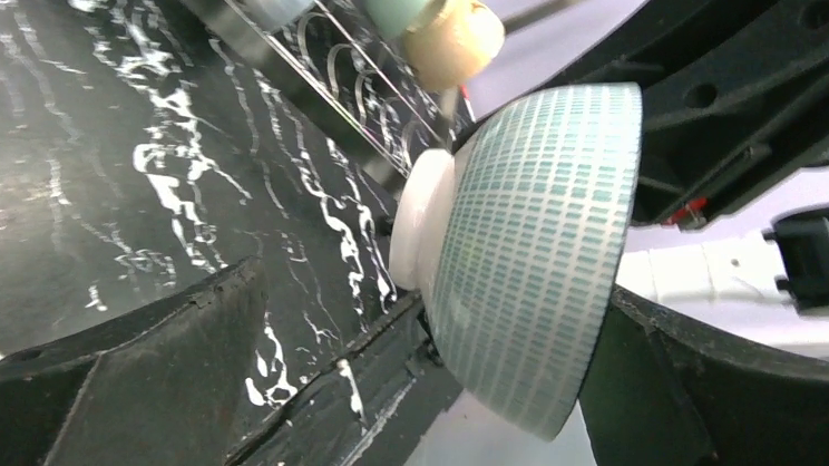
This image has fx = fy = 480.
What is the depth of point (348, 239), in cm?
47.3
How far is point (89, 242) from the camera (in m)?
0.285
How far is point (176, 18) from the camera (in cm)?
36.8
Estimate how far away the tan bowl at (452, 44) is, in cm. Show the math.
Physical size ≈ 10.4 cm
Opposite edges: (418, 81), (483, 4)
Apparent size = √((483 − 418)² + (81 − 4)²) = 101 px
Distance = focal length × physical size / apparent size = 480 × 10.4 / 101 = 49.4 cm
